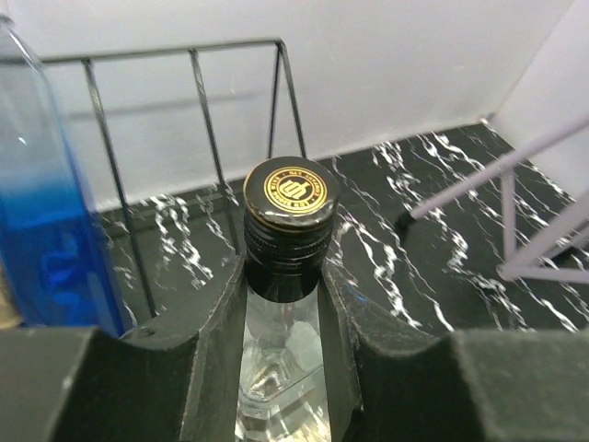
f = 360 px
- closest to lens, the point at (x=137, y=167) or the point at (x=487, y=183): point at (x=137, y=167)
- closest to lens, the point at (x=356, y=186) or the point at (x=98, y=144): point at (x=98, y=144)
- closest to lens, the point at (x=182, y=334) or the point at (x=414, y=261): point at (x=182, y=334)
- dist the point at (x=414, y=261) to the point at (x=182, y=334) (centimeters): 42.3
- depth at the point at (x=362, y=191) (centimeters): 51.9
- the point at (x=98, y=144) to the point at (x=137, y=167) straight line (centimeters): 5.2
